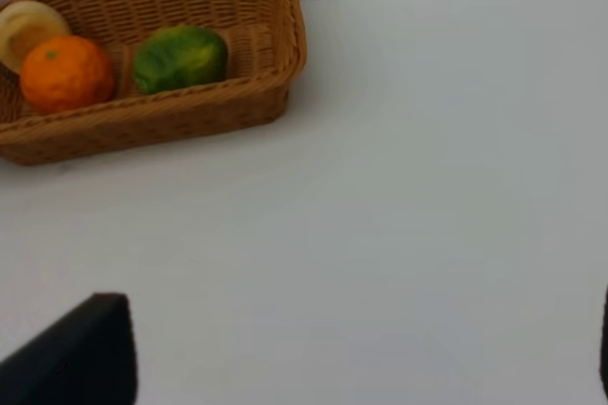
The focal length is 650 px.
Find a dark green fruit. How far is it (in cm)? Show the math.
Pixel: (180, 56)
Endpoints: (133, 65), (227, 49)
Size in the image = sqrt((227 - 133)^2 + (65 - 49)^2) = 95 px
Physical size ≈ 7.8 cm
Distance from the camera = focal length * physical size / size in the image = 650 * 7.8 / 95 = 53.4 cm
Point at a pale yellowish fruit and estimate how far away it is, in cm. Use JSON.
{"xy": [29, 28], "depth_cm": 57.1}
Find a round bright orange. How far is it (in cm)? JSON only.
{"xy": [66, 75], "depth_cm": 53.5}
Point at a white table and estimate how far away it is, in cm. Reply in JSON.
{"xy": [432, 170], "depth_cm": 49.9}
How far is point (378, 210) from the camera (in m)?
0.48
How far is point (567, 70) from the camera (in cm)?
56.0
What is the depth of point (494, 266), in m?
0.43
